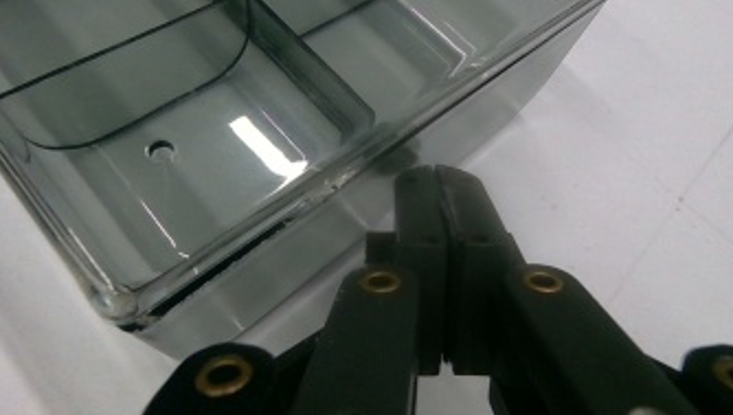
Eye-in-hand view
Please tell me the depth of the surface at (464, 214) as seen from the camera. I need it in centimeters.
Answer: about 8.5 centimeters
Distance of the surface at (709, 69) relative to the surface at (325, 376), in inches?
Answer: about 7.5 inches
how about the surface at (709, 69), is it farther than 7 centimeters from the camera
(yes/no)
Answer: yes
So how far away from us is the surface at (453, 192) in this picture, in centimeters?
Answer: about 9.2 centimeters
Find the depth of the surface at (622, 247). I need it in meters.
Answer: about 0.131 meters
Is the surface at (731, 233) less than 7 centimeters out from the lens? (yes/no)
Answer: no
